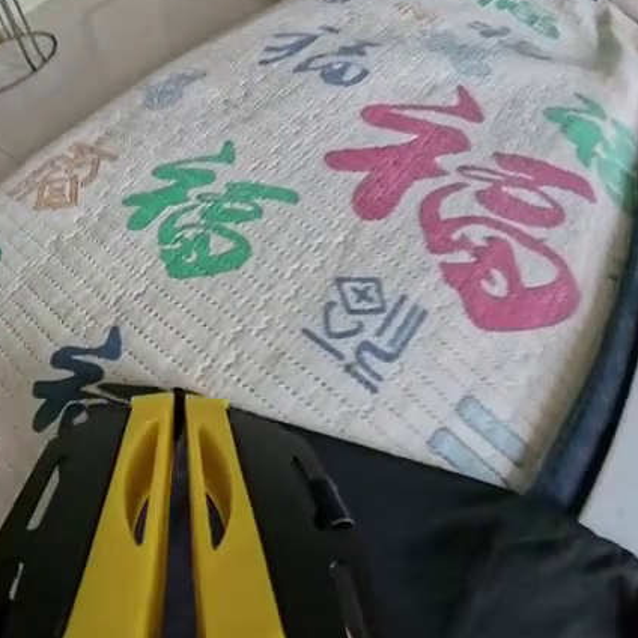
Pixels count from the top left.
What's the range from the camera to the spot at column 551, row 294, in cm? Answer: The camera is 32.6 cm from the spot at column 551, row 294.
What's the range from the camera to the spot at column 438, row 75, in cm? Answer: The camera is 44.5 cm from the spot at column 438, row 75.
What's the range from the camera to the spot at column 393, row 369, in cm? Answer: The camera is 27.5 cm from the spot at column 393, row 369.
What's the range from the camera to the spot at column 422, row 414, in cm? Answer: The camera is 26.4 cm from the spot at column 422, row 414.
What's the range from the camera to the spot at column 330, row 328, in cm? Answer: The camera is 28.1 cm from the spot at column 330, row 328.
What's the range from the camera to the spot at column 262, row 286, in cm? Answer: The camera is 28.9 cm from the spot at column 262, row 286.
